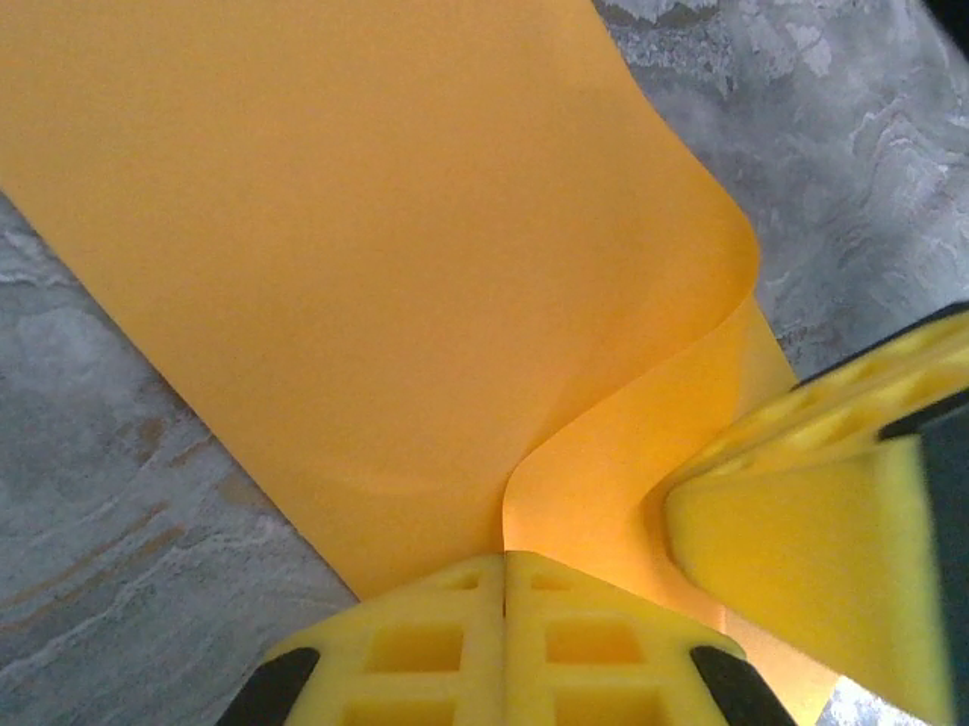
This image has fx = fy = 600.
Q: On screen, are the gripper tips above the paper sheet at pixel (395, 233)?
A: No.
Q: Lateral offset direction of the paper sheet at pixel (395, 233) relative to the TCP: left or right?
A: Left, that's it.
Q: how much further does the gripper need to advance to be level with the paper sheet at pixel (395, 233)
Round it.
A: 2 centimetres more.
